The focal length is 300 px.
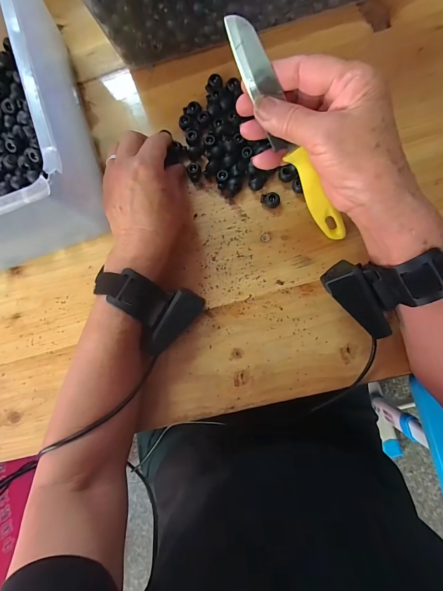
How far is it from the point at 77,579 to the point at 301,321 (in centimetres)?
25.8

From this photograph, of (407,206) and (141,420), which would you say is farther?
(141,420)

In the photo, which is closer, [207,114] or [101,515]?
[101,515]

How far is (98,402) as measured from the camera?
24.9cm

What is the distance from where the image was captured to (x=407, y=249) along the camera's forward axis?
0.21m

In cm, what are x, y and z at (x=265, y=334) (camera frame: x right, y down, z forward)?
(4.5, 3.9, 30.6)

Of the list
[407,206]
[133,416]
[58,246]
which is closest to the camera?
[407,206]

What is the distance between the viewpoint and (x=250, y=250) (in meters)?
0.31

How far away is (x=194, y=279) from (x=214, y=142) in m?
0.14

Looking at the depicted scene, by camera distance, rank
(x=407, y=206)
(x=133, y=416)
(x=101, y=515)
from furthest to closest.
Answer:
(x=133, y=416) → (x=101, y=515) → (x=407, y=206)

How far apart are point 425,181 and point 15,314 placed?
456mm

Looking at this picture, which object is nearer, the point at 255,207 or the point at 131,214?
the point at 131,214

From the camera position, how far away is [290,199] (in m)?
0.31

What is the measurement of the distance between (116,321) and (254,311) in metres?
0.13

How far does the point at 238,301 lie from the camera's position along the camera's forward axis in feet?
1.02

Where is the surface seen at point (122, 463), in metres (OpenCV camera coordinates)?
(-0.089, 0.152, 0.272)

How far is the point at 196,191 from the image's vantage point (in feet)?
1.07

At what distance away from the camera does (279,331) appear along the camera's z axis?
304 millimetres

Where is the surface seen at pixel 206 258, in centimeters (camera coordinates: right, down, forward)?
(-1.6, -3.9, 31.8)

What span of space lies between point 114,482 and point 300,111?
0.32 meters

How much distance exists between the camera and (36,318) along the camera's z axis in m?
0.33

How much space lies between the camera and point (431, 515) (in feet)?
2.97

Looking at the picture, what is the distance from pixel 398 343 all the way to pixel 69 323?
338 millimetres
